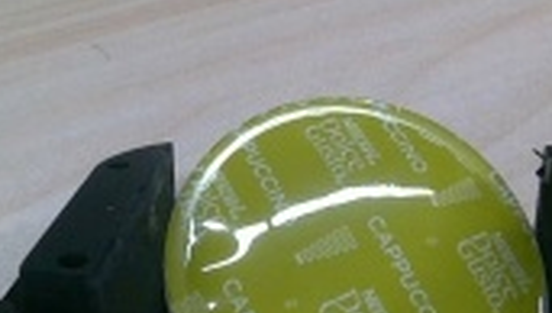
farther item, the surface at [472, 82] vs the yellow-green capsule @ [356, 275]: The surface at [472, 82].
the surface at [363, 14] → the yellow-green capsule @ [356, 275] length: 10 centimeters.
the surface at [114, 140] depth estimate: 14 centimeters.
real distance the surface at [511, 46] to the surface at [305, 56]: 5 centimeters.
